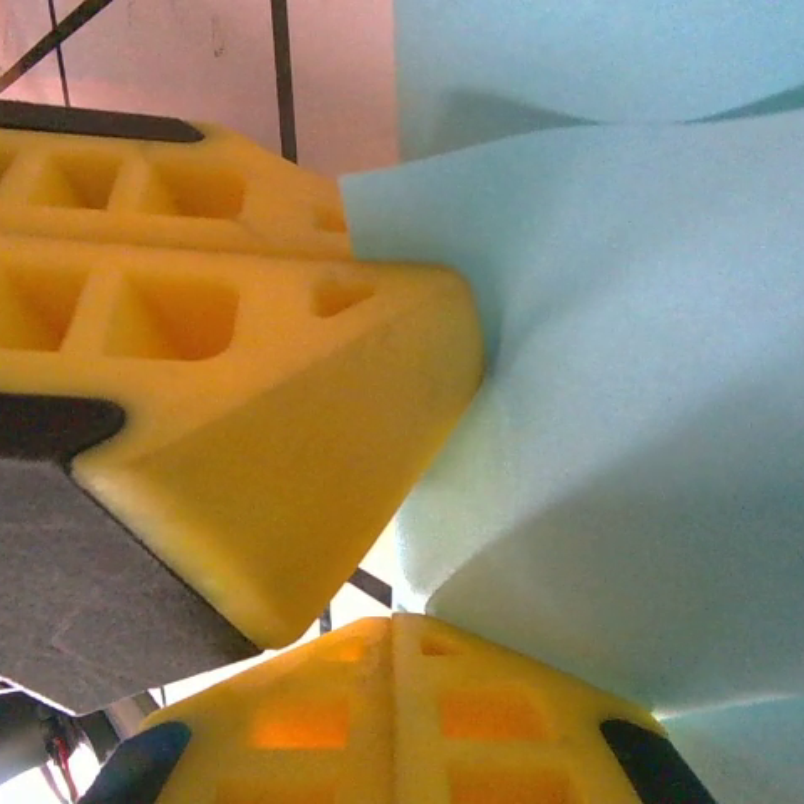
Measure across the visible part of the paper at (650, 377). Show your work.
Physical span: about 5.5 cm
Edges: (626, 128), (682, 709)
Span in pixels = sqrt((682 - 626)^2 + (709 - 128)^2) = 584 px
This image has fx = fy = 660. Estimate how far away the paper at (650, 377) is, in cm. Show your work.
Depth = focal length * physical span / span in pixels = 660 * 5.5 / 584 = 6.2 cm
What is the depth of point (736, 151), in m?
0.050
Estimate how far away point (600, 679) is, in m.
0.071
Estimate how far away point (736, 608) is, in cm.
5.8
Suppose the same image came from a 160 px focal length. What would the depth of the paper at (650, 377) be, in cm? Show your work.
Depth = focal length * physical span / span in pixels = 160 * 5.5 / 584 = 1.5 cm
